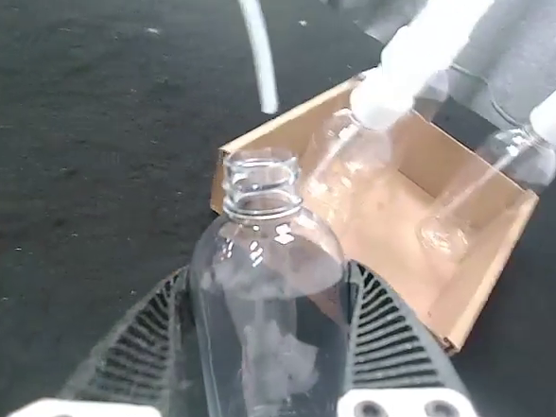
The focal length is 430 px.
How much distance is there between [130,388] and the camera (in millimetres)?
87

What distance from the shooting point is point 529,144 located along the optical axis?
229mm

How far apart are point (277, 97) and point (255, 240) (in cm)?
26.2

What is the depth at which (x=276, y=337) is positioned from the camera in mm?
109

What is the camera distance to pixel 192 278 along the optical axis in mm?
118

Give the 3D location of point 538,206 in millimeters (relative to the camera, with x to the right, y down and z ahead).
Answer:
(211, -2, 352)

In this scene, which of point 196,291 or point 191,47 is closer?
point 196,291

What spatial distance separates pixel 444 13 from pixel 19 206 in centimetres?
23.3

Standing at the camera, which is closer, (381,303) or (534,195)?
(381,303)

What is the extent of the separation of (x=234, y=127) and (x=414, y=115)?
0.415 ft

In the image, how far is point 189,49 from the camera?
35.6cm

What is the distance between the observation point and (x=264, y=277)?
0.350 feet

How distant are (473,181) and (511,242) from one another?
4.3 cm

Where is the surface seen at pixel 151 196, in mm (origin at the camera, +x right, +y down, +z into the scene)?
(-76, -7, 258)

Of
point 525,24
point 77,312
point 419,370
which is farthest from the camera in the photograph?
point 525,24

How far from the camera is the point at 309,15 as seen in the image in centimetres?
44.8

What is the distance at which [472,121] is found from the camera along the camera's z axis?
0.40m

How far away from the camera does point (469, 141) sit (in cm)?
38.1

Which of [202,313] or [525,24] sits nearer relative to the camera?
[202,313]

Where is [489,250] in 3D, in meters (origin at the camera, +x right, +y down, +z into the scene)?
(0.122, 0.024, 0.251)

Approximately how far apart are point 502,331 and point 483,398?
0.05m

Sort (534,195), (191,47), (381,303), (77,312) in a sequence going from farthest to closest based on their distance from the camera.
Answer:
(191,47) → (534,195) → (77,312) → (381,303)
